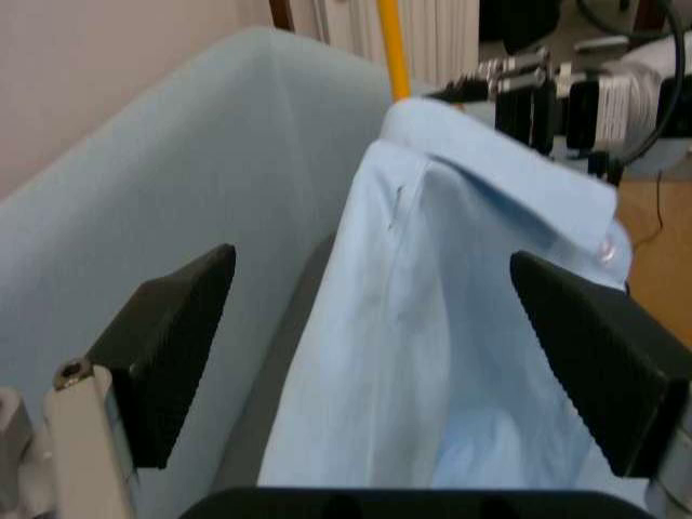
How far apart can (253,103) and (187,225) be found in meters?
0.230

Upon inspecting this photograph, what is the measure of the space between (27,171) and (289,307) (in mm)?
473

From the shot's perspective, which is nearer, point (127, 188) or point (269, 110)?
point (127, 188)

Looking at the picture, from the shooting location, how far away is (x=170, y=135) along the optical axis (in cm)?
50.7

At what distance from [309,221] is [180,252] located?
363 mm

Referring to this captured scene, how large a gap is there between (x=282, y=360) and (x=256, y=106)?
37.8 cm

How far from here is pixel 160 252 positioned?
0.496 meters

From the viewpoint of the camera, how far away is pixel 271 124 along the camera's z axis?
0.709 meters

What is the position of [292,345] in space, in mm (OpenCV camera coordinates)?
(-107, 130, 735)

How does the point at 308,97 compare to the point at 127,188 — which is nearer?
the point at 127,188

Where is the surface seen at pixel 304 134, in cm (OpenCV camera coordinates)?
(-8.4, -20.3, 74.6)

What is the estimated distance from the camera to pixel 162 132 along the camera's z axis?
1.639ft

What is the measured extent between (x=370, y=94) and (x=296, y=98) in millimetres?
150

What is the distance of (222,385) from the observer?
2.031 ft

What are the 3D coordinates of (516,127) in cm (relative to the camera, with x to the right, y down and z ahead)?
(15.6, -9.2, 31.6)

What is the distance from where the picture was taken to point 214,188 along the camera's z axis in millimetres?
583

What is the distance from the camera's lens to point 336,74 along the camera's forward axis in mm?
681

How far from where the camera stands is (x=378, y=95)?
68.2 centimetres

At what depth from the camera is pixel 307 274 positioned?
32.81 inches

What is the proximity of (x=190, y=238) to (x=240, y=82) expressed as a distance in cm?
23.4
